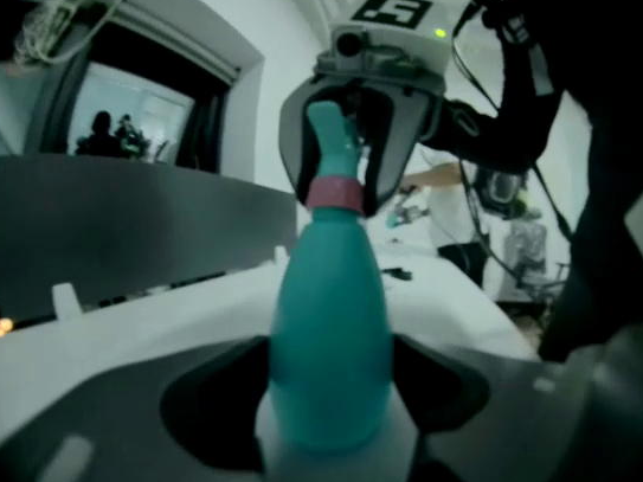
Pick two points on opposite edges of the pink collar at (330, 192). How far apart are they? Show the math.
Real span ≈ 2.5 cm
Edge pixels: (310, 190), (361, 196)
Apparent span = sqrt((361 - 310)^2 + (196 - 190)^2) = 51 px
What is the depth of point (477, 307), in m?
0.247
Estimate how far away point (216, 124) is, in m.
0.717
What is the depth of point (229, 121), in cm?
72.0
